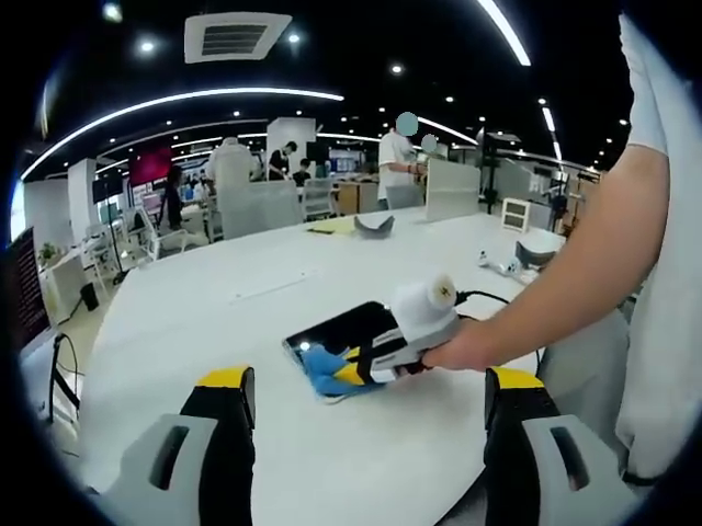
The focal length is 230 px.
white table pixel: (241, 318)
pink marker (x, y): pink marker not visible
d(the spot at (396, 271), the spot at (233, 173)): 5.8 ft
